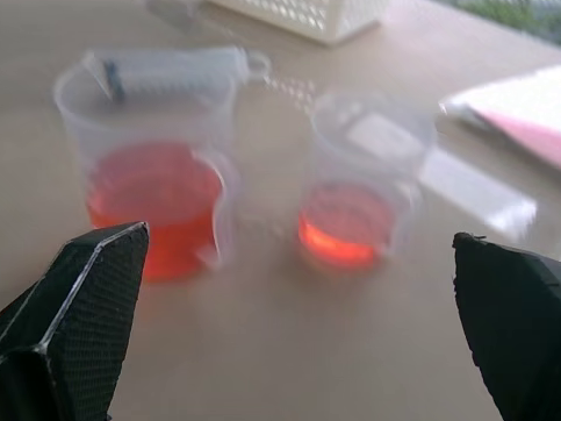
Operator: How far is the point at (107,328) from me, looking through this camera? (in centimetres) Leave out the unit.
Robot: 7.6
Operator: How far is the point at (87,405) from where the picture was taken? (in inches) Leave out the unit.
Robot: 2.7
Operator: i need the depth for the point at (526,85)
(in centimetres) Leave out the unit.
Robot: 46.8
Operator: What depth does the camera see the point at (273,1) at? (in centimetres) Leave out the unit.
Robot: 54.5
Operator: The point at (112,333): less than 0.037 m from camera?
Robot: no
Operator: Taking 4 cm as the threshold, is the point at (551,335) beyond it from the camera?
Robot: yes
